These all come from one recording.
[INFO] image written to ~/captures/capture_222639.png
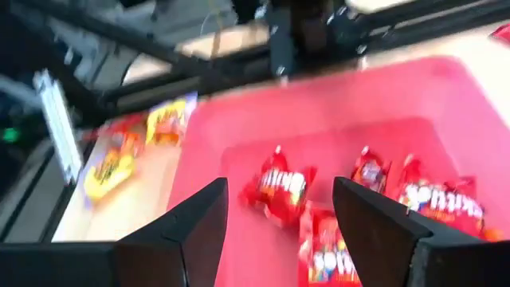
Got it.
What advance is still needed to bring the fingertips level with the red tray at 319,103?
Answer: roughly 17.3 centimeters
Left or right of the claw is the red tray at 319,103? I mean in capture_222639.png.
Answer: right
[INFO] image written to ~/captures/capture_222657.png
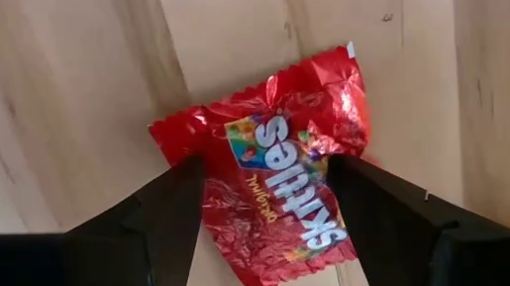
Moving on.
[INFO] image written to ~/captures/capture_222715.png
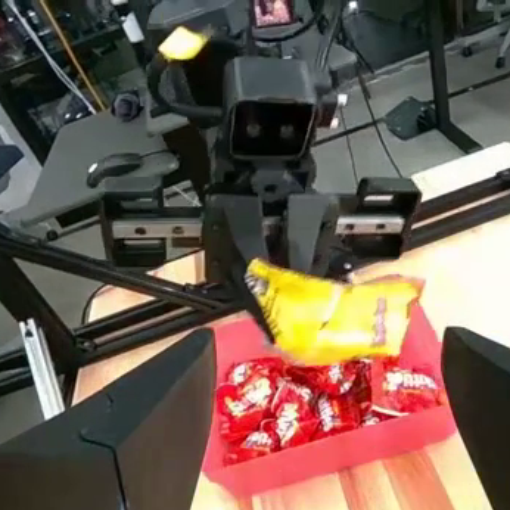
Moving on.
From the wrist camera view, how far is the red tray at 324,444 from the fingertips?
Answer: roughly 34.3 centimeters
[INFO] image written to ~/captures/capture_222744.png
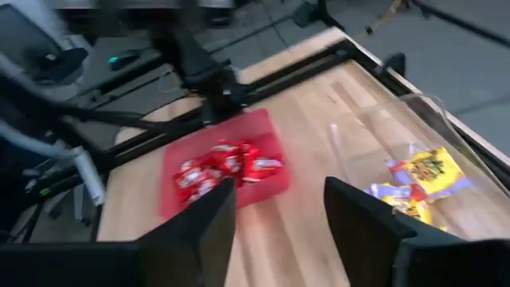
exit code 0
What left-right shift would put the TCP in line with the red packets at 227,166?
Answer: 7.7 centimeters to the left
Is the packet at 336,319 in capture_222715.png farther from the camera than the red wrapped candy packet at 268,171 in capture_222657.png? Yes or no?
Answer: yes
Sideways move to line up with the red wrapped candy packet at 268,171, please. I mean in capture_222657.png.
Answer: 0.3 centimeters to the left
